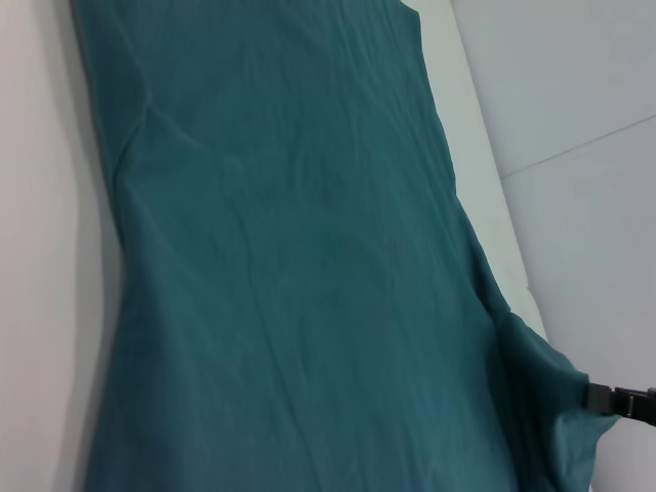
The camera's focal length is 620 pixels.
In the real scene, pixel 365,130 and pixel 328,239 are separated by 16 centimeters, point to point.
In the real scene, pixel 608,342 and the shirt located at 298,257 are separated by 61 centimeters, point to point.
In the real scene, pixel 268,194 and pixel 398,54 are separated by 40 centimeters, point to point.
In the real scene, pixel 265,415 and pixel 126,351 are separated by 8 centimeters, point to point.
